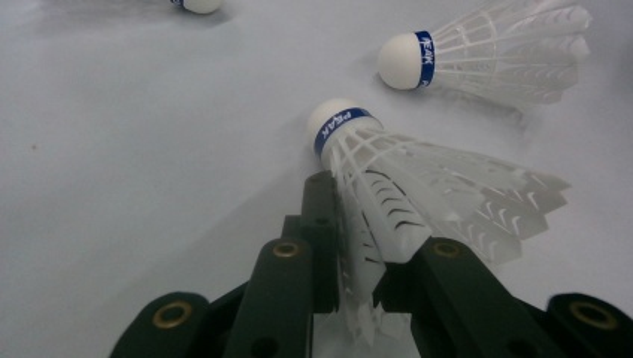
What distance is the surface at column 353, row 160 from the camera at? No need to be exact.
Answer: 9 cm
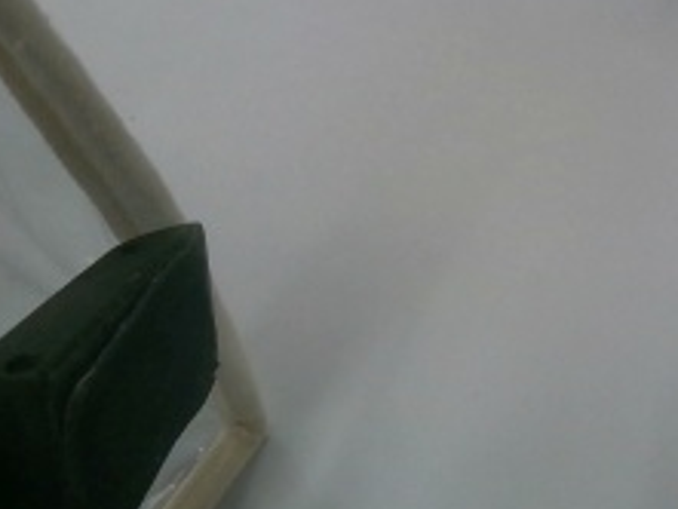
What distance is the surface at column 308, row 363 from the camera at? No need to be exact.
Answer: 21 cm
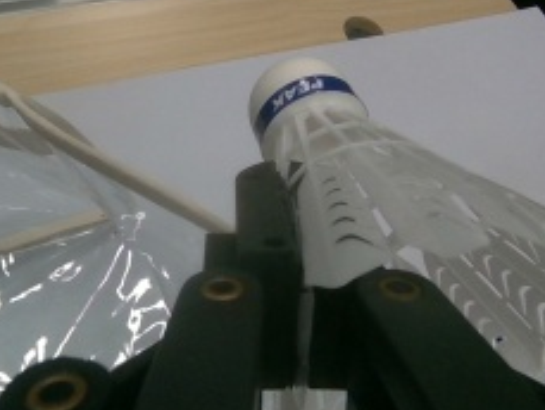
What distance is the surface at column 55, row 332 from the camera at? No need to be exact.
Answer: 32 cm
